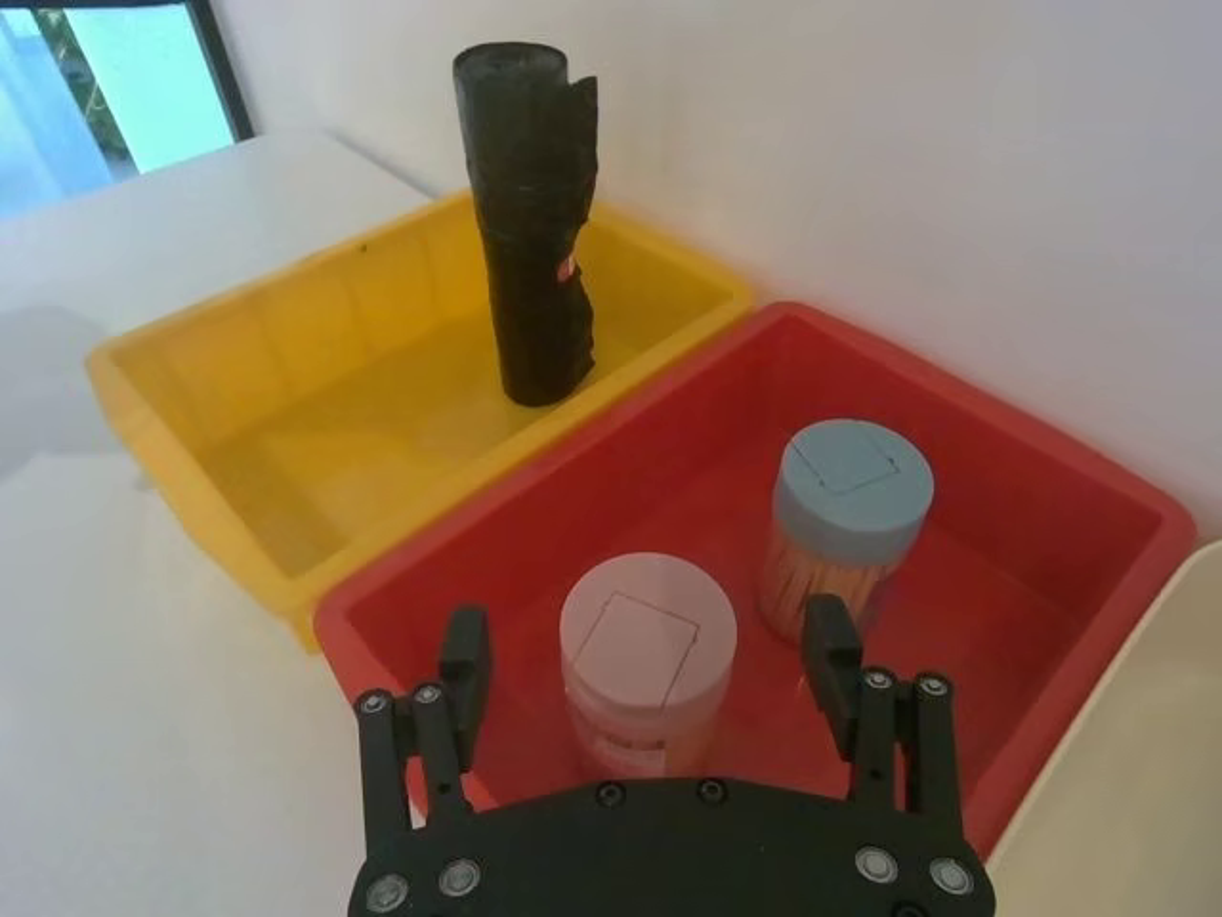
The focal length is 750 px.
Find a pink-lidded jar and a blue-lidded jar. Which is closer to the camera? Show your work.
Pink-lidded jar: at (646, 698), depth ~ 19.5 cm
Blue-lidded jar: at (852, 507), depth ~ 24.0 cm
Compare the depths: 19.5 < 24.0
Closer to the camera: pink-lidded jar
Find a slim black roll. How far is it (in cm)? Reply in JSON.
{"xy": [527, 232], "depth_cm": 31.6}
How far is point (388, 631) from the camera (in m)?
0.26
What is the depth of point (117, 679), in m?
0.30
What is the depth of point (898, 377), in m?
0.33
